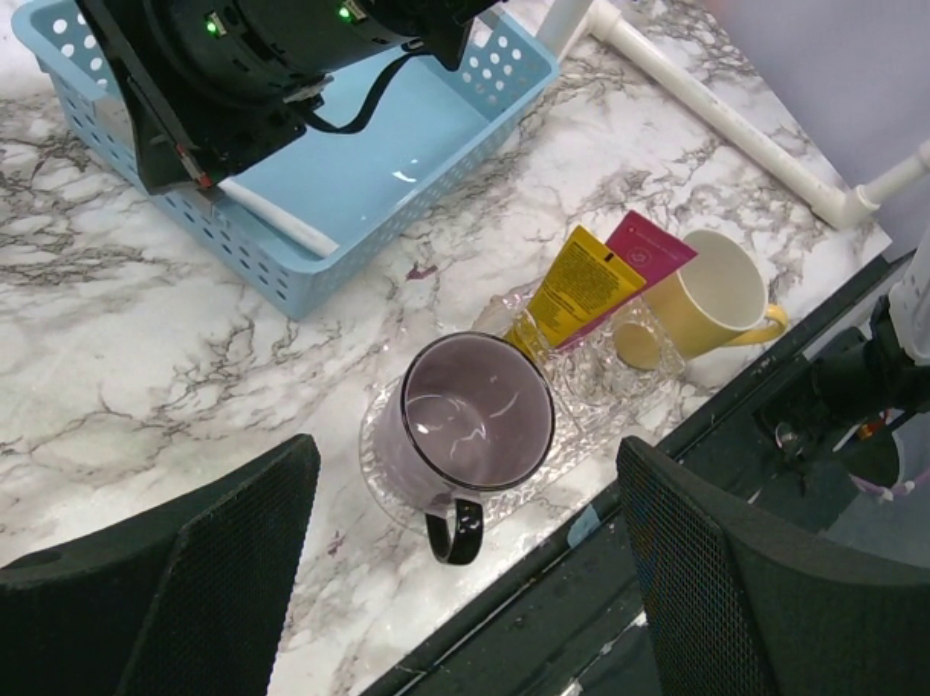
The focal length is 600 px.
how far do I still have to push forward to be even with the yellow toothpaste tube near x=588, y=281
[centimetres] 16.6 cm
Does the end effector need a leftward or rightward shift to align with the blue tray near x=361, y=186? left
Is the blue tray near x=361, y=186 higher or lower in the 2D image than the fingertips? higher
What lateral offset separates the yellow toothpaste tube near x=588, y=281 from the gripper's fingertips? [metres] right: 0.058 m
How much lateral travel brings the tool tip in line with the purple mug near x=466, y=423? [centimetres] left: 1.1 cm
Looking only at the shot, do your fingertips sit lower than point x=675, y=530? no
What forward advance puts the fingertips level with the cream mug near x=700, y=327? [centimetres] 20.0 cm
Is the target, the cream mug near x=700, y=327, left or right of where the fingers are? right
